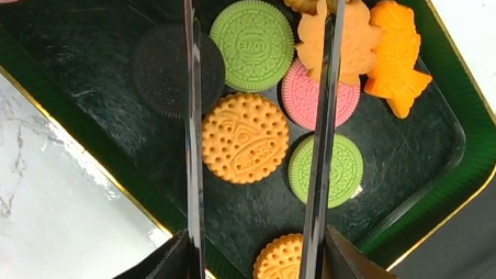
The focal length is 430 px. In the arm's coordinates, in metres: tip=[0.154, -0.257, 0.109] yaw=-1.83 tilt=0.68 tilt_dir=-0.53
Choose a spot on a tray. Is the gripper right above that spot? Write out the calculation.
Tray: pixel (62, 43)
Where the gripper would land: (220, 181)
Error right in the image ≈ -0.075 m
Error up in the image ≈ 0.072 m
Image right, in the arm's axes = (cos(yaw), sin(yaw)) = (cos(-1.83), sin(-1.83)) = (-0.256, -0.967)
Image up, in the arm's axes = (-sin(yaw), cos(yaw)) = (0.967, -0.256)
Move = error right × image right + error up × image up = -0.075 × (-0.256, -0.967) + 0.072 × (0.967, -0.256) = (0.089, 0.054) m
New position = tip + move = (0.154, -0.257) + (0.089, 0.054) = (0.243, -0.203) m
Distance to move = √(0.089² + 0.054²) = 0.104 m
Lined up (within 0.02 m)? 0.104 ≥ 0.02, so no
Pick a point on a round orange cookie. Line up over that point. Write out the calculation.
Round orange cookie: pixel (245, 129)
Where the gripper would land: (220, 181)
Error right in the image ≈ 0.012 m
Error up in the image ≈ 0.030 m
Image right, in the arm's axes = (cos(yaw), sin(yaw)) = (cos(-1.83), sin(-1.83)) = (-0.256, -0.967)
Image up, in the arm's axes = (-sin(yaw), cos(yaw)) = (0.967, -0.256)
Move = error right × image right + error up × image up = 0.012 × (-0.256, -0.967) + 0.030 × (0.967, -0.256) = (0.026, -0.019) m
New position = tip + move = (0.154, -0.257) + (0.026, -0.019) = (0.180, -0.276) m
Distance to move = √(0.026² + (-0.019)²) = 0.032 m
Already lined up (within 0.02 m)? 0.032 ≥ 0.02, so no
